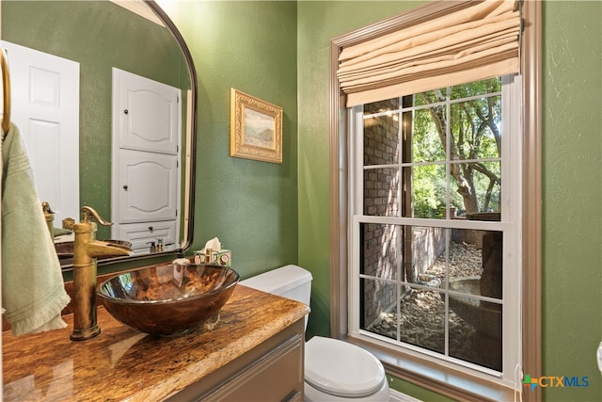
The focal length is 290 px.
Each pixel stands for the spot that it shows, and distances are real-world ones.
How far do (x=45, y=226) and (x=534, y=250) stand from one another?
5.60ft

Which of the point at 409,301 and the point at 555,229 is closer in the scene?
the point at 555,229

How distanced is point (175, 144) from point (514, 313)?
1835mm

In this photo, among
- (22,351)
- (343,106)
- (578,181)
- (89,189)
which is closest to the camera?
(22,351)

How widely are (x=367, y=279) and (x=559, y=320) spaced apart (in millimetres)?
966

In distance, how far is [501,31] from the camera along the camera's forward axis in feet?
4.33

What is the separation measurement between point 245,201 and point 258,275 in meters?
0.45

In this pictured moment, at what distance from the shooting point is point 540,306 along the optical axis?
4.20 feet

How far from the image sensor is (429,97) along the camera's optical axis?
1.72 metres

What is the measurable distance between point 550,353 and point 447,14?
1695 millimetres

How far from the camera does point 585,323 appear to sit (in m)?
1.22

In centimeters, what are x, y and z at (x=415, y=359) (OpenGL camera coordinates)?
(68, -94, -172)

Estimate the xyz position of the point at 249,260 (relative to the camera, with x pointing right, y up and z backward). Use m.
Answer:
(-0.30, -0.35, -1.69)

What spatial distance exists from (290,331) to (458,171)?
1.29 meters

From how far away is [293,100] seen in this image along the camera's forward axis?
2.00 m

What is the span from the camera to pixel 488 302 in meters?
1.55

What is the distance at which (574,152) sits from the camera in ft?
4.03

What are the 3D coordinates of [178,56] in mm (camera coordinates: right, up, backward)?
(-551, 651, -1298)

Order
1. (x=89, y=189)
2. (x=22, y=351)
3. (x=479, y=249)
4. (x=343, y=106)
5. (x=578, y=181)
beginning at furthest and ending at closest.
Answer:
(x=343, y=106) → (x=479, y=249) → (x=578, y=181) → (x=89, y=189) → (x=22, y=351)

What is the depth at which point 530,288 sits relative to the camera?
1297 millimetres

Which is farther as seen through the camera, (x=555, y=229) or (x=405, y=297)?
(x=405, y=297)

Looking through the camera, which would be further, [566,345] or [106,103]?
[566,345]

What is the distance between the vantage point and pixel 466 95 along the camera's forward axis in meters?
1.61
